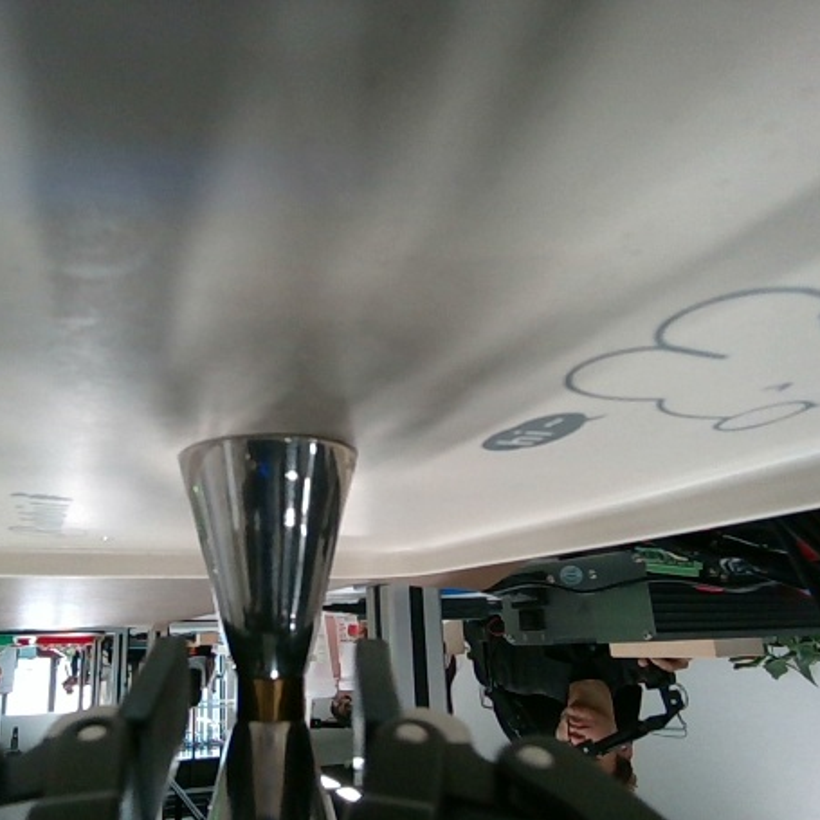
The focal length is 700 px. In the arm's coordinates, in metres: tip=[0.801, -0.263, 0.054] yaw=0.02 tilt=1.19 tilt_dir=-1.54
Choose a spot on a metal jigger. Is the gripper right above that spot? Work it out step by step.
Metal jigger: pixel (267, 494)
Going straight down, the gripper lands at: (262, 481)
Error right in the image ≈ 0.004 m
Error up in the image ≈ 0.040 m
Image right, in the arm's axes = (cos(yaw), sin(yaw)) = (cos(0.02), sin(0.02)) = (1.000, 0.020)
Image up, in the arm's axes = (-sin(yaw), cos(yaw)) = (-0.020, 1.000)
Move = error right × image right + error up × image up = 0.004 × (1.000, 0.020) + 0.040 × (-0.020, 1.000) = (0.003, 0.040) m
Goal = tip + move = (0.801, -0.263) + (0.003, 0.040) = (0.804, -0.223) m
Length of the move = √(0.003² + 0.040²) = 0.040 m
Lined up (within 0.02 m)? 0.040 ≥ 0.02, so no
